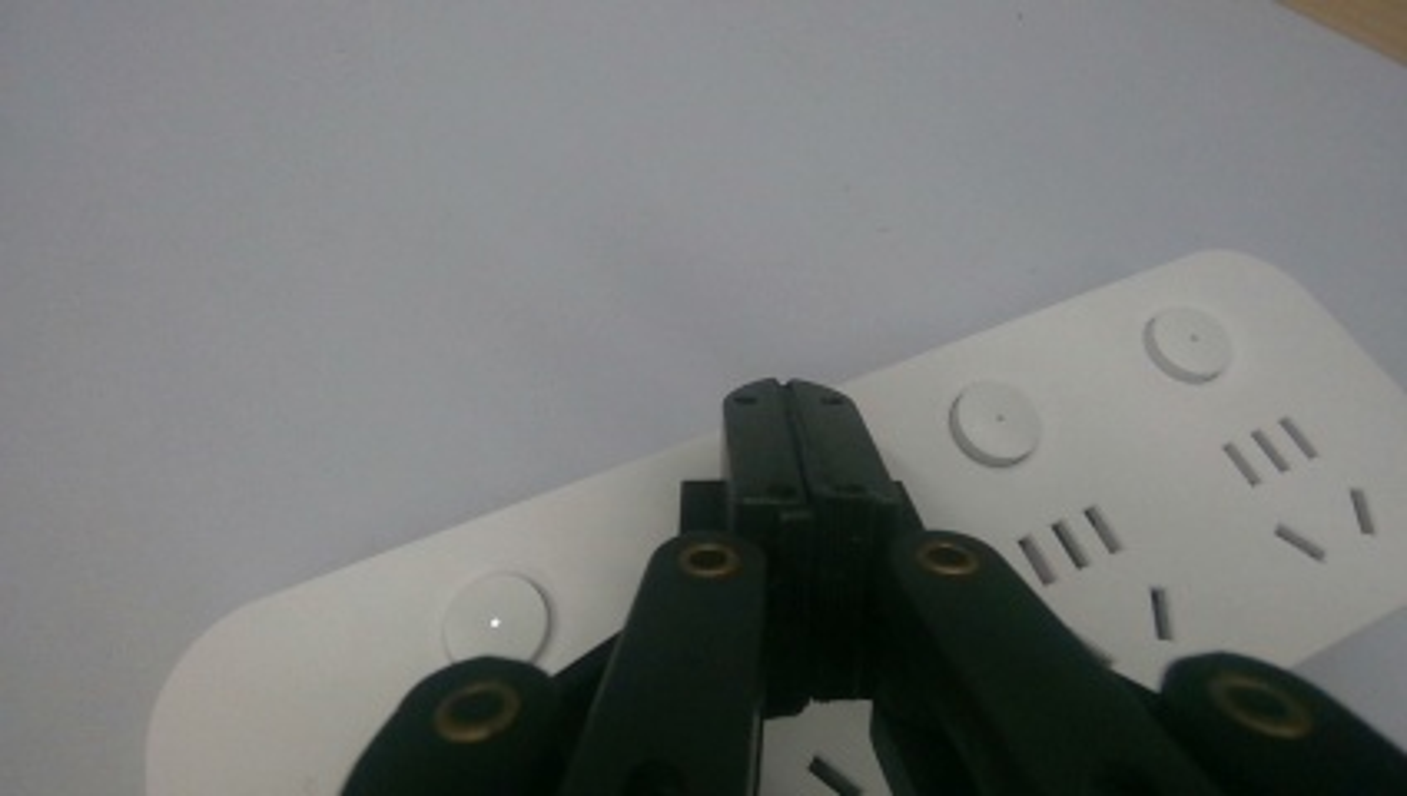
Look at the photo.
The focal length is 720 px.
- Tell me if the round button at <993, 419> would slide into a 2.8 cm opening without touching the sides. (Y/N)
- Y
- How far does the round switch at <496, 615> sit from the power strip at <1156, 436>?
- 10.9 cm
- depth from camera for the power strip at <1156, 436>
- 11.9 cm
